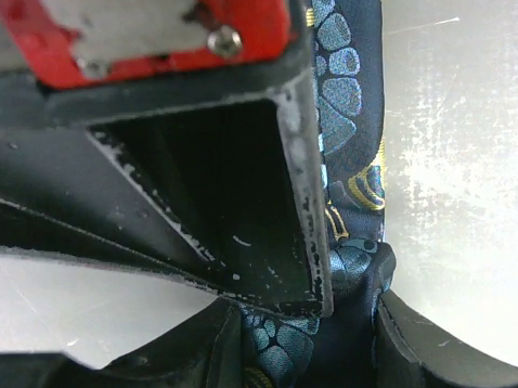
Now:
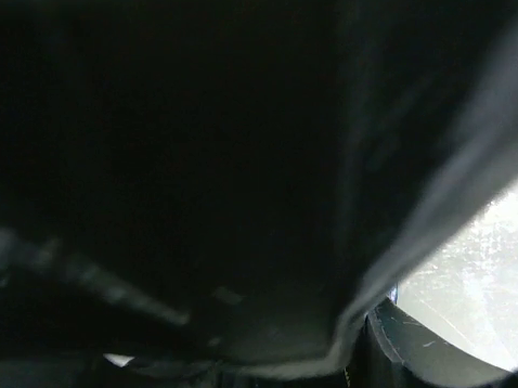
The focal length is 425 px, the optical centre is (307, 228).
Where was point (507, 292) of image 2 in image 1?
[444, 266]
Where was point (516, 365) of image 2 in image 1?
on the gripper
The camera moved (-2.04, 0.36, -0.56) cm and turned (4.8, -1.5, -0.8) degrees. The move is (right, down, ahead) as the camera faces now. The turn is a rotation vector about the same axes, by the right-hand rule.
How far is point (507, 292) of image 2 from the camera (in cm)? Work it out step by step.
Same point in image 1: (444, 266)
Lens distortion: small
Without the rotation = (444, 266) rotated by (-4.8, 1.5, 0.8) degrees = (457, 305)
Shift in x = 457 - 507 = -50 px
Pixels from centre = 457 - 307 = 150 px
Depth = (focal length × move right - pixels from centre × move ahead) / shift = (425 × (-2.04) - 150 × (-0.56)) / (-50) = (-867 - (-84)) / (-50) = -783 / (-50) = 15.7 cm
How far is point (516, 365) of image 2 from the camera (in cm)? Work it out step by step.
Same point in image 1: it moves with the camera, so can't triangulate
Depth by eye ≈ 3.4 cm
